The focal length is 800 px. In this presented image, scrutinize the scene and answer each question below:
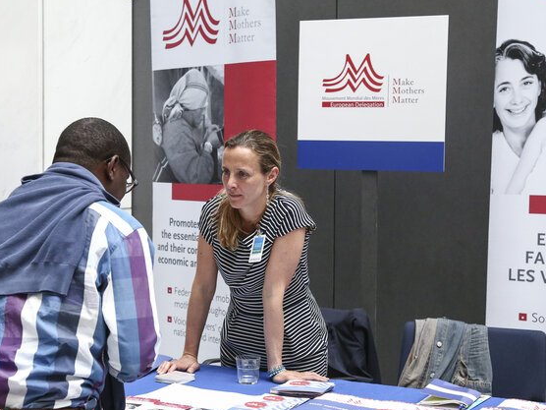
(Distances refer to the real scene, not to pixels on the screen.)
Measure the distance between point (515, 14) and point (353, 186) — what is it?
1.34 m

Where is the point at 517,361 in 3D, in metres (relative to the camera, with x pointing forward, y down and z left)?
(2.88, 0.55, -0.86)

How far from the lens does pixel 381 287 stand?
4.62 m

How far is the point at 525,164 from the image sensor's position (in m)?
3.78

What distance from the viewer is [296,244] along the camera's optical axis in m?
2.67

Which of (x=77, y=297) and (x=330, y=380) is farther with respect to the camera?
(x=330, y=380)

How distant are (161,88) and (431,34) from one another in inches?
79.9

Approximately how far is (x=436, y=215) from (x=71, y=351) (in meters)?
3.05

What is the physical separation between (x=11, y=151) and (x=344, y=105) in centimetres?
243

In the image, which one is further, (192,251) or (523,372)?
(192,251)

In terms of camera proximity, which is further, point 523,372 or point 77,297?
point 523,372

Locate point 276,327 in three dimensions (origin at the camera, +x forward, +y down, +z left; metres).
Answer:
(2.65, 0.40, -0.01)

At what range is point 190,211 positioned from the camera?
4.86m

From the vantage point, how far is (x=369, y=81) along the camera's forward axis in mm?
3548

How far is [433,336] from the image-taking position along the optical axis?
2913 mm

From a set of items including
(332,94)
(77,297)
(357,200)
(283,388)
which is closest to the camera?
(77,297)

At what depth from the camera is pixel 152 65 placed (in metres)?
5.01

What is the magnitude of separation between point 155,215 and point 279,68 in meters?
1.20

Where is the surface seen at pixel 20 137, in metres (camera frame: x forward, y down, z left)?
(4.98, -0.42, 1.59)

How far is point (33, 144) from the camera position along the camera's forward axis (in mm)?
4938

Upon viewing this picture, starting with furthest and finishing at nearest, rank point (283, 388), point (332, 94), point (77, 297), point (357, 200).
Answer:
point (357, 200) > point (332, 94) > point (283, 388) > point (77, 297)

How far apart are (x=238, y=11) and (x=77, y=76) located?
1.28 metres

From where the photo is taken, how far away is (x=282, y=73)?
193 inches
